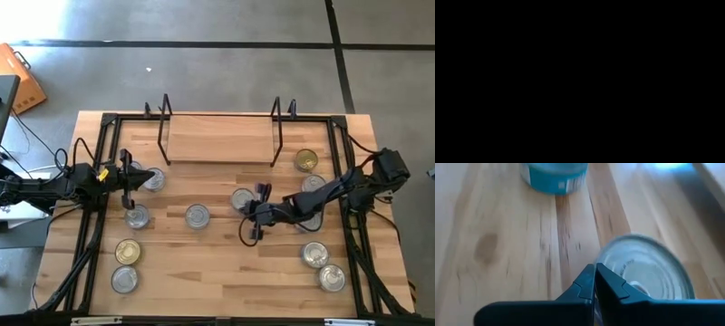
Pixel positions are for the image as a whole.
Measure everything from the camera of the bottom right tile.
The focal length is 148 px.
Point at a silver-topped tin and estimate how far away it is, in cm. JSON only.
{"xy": [645, 271], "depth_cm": 13.4}
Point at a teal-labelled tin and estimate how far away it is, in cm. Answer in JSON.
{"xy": [554, 176], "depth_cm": 15.5}
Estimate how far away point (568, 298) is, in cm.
5.9
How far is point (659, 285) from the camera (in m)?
0.131
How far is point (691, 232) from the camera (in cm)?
20.3
